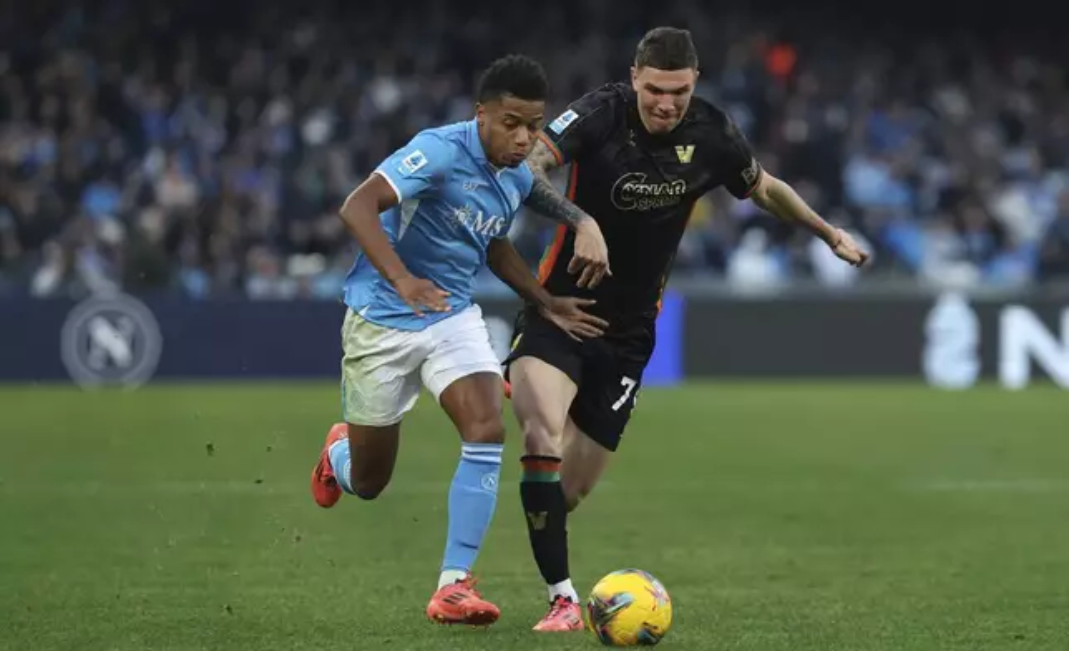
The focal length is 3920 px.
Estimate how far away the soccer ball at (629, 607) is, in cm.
1337.5
